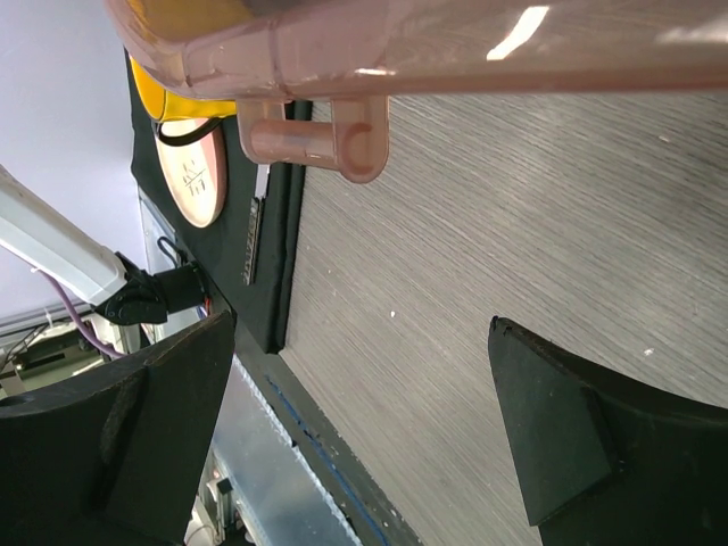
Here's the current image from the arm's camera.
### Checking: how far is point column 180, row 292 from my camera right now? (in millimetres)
Estimated at 616 mm.

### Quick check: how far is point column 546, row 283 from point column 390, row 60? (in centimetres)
It comes to 19.3 cm.

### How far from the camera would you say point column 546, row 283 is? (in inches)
I'd say 8.9 in.

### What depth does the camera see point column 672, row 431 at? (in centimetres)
Point column 672, row 431 sits about 6.0 cm away.

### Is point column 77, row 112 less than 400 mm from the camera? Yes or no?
No.

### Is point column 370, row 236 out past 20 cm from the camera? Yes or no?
Yes.

